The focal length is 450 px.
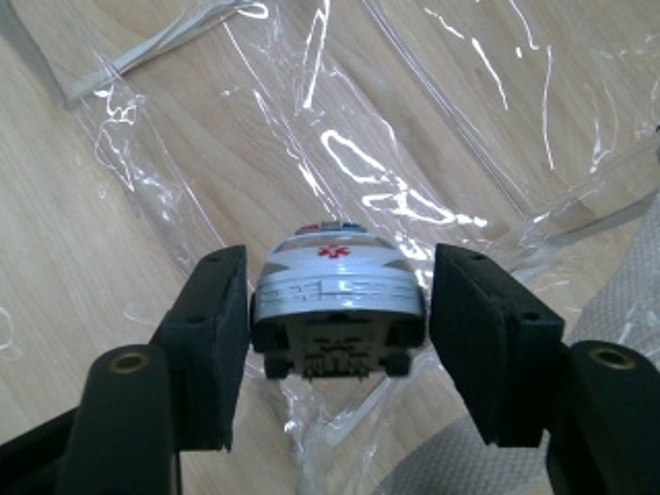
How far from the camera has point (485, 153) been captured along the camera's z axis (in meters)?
0.29

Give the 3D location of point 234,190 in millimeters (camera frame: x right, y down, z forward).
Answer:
(-55, -33, 255)

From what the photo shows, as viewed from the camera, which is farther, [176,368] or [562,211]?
[562,211]

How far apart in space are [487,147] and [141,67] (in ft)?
0.72

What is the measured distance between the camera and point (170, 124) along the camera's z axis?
254 millimetres

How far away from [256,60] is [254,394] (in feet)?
0.64

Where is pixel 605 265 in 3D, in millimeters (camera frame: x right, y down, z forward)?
(174, 11, 293)

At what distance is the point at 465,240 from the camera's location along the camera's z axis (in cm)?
27.9

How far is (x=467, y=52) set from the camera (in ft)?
0.98

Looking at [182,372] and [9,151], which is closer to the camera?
[182,372]

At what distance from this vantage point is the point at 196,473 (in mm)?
228

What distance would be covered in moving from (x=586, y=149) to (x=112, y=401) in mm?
331

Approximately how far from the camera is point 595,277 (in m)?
0.29

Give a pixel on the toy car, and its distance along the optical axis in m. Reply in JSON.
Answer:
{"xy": [339, 300], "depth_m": 0.089}

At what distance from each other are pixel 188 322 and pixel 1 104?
251 mm

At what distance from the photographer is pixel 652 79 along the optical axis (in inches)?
12.83

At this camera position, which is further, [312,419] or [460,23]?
[460,23]

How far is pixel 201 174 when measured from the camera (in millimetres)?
253
